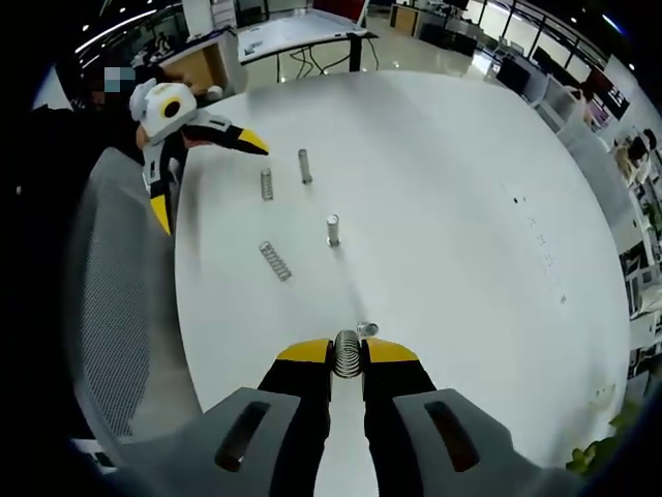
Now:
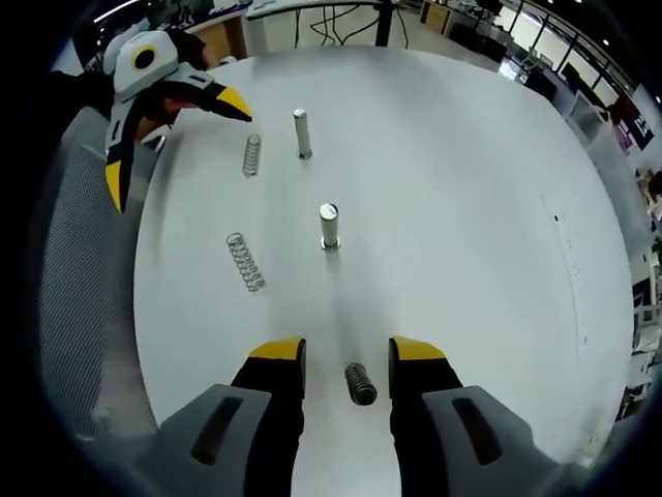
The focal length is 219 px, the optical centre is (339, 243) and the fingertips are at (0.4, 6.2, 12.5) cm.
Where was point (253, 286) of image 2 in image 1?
[283, 277]
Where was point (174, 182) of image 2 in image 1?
[202, 210]
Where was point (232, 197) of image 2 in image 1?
[256, 217]
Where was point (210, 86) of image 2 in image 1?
[229, 129]
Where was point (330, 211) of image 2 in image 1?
[333, 219]
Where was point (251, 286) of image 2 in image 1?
[282, 277]
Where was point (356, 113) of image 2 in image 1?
[342, 141]
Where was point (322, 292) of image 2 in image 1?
[333, 279]
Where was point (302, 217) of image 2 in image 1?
[311, 226]
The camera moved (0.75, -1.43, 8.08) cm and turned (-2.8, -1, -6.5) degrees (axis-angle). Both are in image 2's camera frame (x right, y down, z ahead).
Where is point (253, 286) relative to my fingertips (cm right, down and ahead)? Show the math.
Same point in image 1: (283, 277)
Lens distortion: too large to triangulate
Depth by eye ≈ 17.4 cm
Right of the camera ≈ -7.4 cm
Down from the camera ≈ 3.7 cm
From the fingertips = (right, down, depth) - fingertips = (-7.4, 3.7, 17.4) - (0.4, 6.2, 12.5) = (-7.8, -2.5, 4.9) cm
Would closing now pinch that exact spot? no
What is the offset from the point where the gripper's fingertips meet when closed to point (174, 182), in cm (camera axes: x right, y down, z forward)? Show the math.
Same point in image 1: (202, 210)
Lens distortion: too large to triangulate
Depth by eye ≈ 21.0 cm
Right of the camera ≈ -20.9 cm
Down from the camera ≈ -7.6 cm
From the fingertips = (right, down, depth) - fingertips = (-20.9, -7.6, 21.0) - (0.4, 6.2, 12.5) = (-21.3, -13.8, 8.5) cm
Would closing now pinch that exact spot? no
